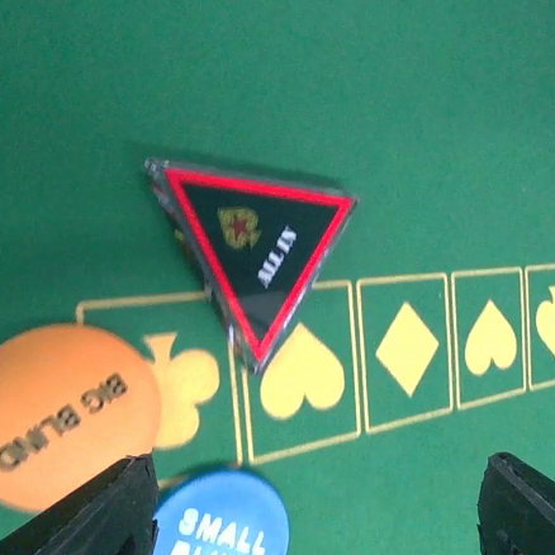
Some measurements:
If a scanner read this picture from top to bottom, which of the orange disc at (58,404) or the blue disc at (222,537) would get scanned first?
(a) the orange disc
(b) the blue disc
Answer: a
When the orange disc at (58,404) is pulled away from the blue disc at (222,537), which side of the orange disc at (58,404) goes last, left or right?
(a) left
(b) right
Answer: b
If this photo were printed on thin paper and viewed through the back against a light, would the orange disc at (58,404) appear to the right or left of the blue disc at (222,537)?
(a) left
(b) right
Answer: b
A caption banner slides in from one edge of the photo. From which edge, top or bottom, must it come to cover the orange disc at (58,404) before the blue disc at (222,537)?
(a) bottom
(b) top
Answer: b
